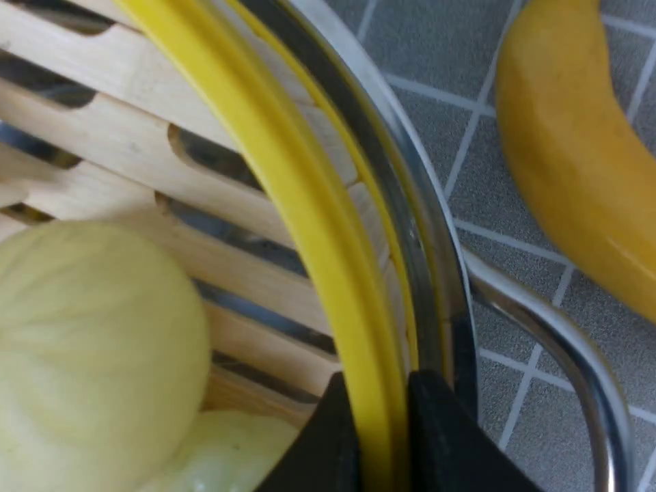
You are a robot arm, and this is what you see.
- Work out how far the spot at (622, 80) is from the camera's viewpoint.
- Approximately 19.9 centimeters
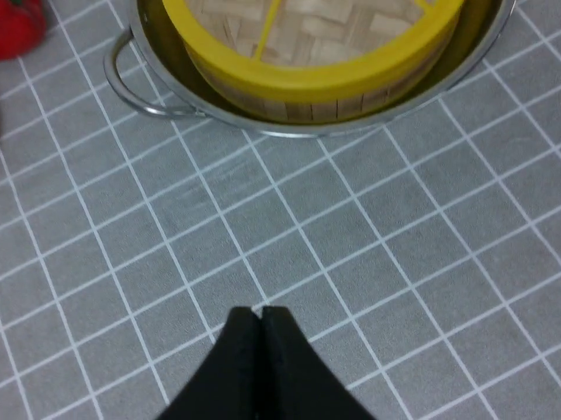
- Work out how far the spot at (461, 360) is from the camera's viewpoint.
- Approximately 34.8 centimeters
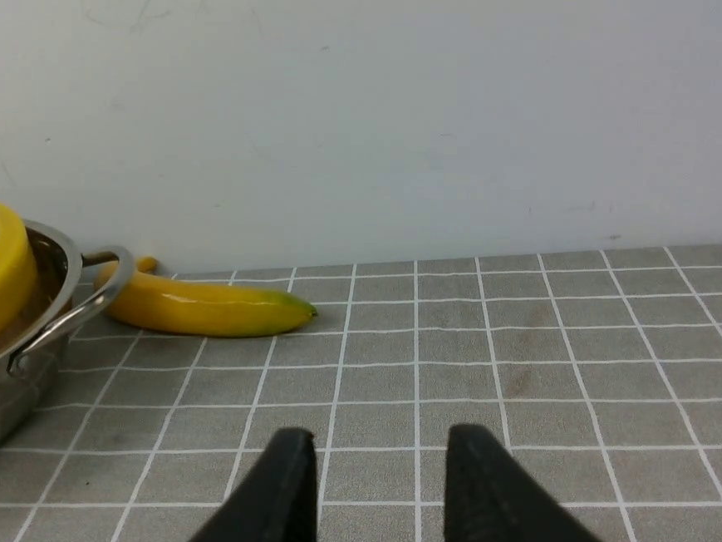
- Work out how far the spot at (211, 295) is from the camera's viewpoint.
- Approximately 49.3 centimeters
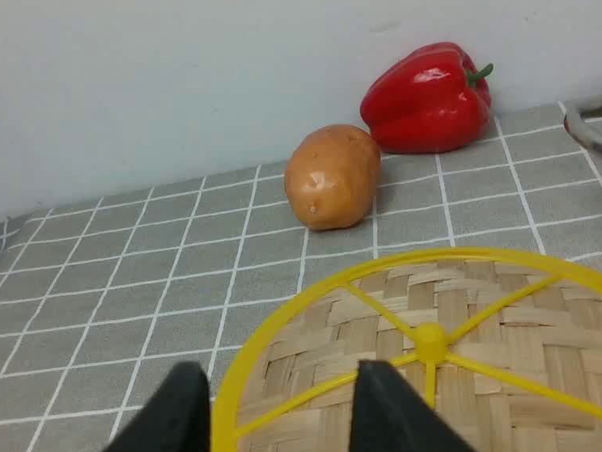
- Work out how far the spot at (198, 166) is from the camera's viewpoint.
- Approximately 55.9 centimeters
